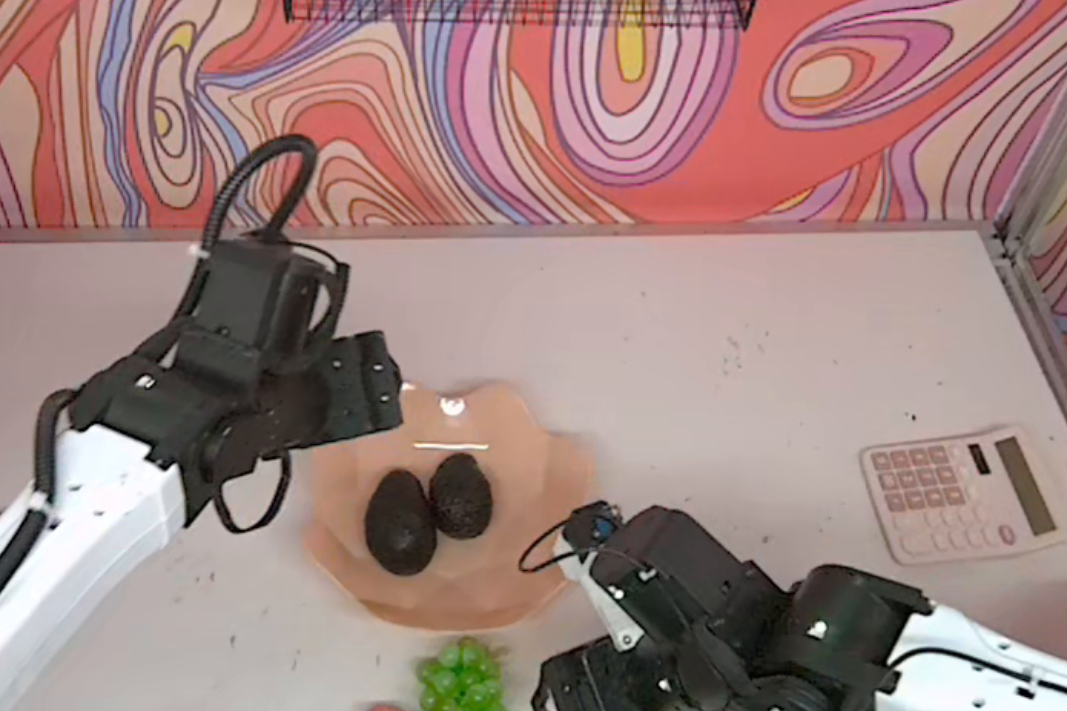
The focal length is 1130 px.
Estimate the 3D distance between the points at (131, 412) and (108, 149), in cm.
69.8
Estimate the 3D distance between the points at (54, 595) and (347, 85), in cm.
75.7
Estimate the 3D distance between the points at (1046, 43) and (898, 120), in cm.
15.0
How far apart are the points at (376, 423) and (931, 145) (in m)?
0.789
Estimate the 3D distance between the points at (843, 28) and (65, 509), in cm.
89.4
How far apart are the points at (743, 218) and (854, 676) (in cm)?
81.6
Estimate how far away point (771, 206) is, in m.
1.266
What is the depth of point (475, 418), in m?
1.028
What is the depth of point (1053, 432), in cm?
107.9
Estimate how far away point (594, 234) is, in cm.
127.7
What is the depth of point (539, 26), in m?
1.108
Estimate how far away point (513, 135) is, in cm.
119.7
